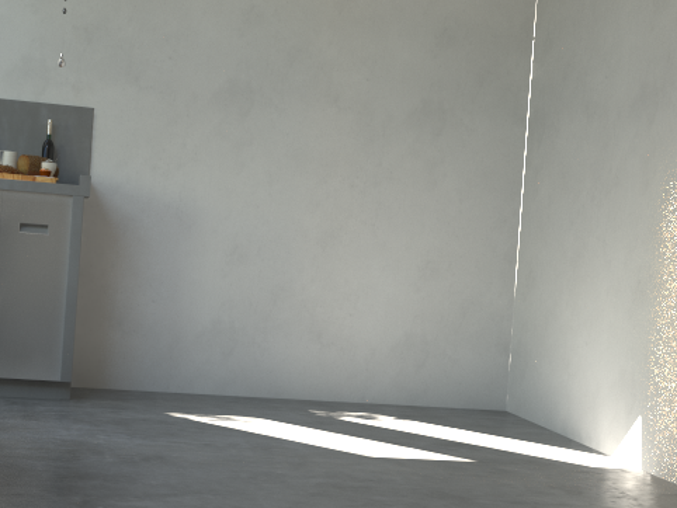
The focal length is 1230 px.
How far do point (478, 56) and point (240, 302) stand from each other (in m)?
1.92

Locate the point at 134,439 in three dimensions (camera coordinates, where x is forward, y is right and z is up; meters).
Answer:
(5.02, -0.85, -0.76)

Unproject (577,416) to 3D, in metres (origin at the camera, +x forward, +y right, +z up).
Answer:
(6.03, 1.16, -0.79)

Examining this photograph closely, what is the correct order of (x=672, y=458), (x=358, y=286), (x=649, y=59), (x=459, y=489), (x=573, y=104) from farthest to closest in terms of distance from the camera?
(x=358, y=286) > (x=573, y=104) > (x=649, y=59) > (x=672, y=458) > (x=459, y=489)

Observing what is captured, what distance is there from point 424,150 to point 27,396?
2.53 meters

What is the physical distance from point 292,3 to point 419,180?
118 centimetres

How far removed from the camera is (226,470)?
4.53m

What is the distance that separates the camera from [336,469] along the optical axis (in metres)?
4.75

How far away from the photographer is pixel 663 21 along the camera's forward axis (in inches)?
214

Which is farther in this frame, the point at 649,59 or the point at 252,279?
the point at 252,279

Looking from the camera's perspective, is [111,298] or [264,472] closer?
[264,472]

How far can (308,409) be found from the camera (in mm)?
6377

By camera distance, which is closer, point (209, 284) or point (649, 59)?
point (649, 59)

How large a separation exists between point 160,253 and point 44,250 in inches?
31.9

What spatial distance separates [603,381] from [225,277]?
2.08 m

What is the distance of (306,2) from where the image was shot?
21.9ft

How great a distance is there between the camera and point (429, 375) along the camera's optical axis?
271 inches

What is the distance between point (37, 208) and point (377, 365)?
2077 millimetres

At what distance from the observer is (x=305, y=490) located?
430cm

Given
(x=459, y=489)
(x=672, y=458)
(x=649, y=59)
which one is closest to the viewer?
(x=459, y=489)

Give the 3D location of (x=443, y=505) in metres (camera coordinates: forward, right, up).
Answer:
(4.24, 0.35, -0.87)

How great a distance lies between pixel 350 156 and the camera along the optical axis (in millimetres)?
6745

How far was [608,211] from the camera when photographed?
5.85 meters
